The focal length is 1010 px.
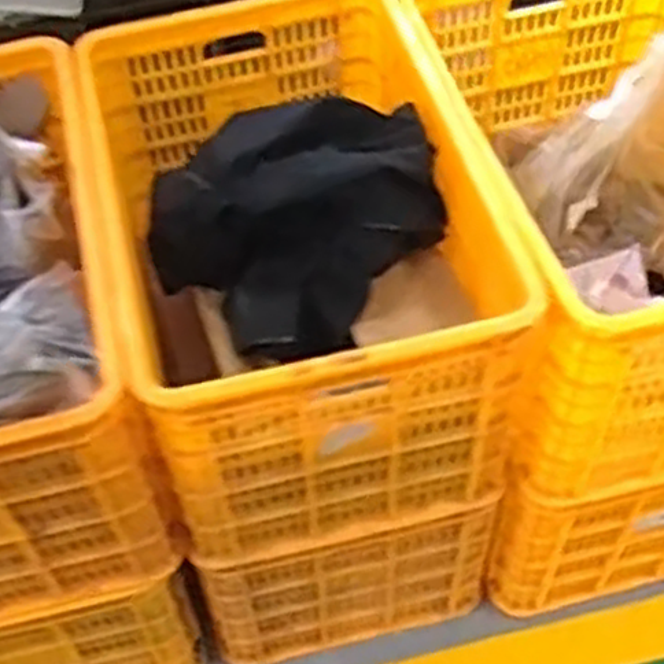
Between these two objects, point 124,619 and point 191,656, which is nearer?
point 124,619

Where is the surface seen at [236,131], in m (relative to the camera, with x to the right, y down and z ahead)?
(-0.126, -0.263, 1.314)

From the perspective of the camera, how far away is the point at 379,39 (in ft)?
4.716

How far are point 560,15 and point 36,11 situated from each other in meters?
0.961

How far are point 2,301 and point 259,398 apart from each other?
0.402 m

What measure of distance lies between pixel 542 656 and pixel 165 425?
2.726ft

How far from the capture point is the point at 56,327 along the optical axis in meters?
1.114

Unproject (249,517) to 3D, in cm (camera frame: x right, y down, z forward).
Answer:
(-9.9, 22.1, 119.3)

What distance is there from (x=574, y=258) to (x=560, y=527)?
37.0cm

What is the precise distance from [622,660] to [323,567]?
0.519 m

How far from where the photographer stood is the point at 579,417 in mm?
1149

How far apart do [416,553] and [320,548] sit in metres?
0.156

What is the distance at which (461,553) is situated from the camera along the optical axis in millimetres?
1395

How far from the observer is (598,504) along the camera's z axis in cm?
133.4

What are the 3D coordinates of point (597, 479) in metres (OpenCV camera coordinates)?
(0.329, 0.184, 1.273)

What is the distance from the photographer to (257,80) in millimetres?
1438

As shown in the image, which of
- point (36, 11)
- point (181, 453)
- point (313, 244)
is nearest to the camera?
point (181, 453)

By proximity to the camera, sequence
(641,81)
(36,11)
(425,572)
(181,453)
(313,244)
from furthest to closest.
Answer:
(36,11) → (425,572) → (641,81) → (313,244) → (181,453)

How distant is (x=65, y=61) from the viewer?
130.0 cm

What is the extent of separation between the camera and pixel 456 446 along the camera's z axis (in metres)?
1.179

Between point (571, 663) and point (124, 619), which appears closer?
point (124, 619)

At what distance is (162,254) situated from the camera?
1238 millimetres

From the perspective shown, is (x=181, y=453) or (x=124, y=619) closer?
(x=181, y=453)
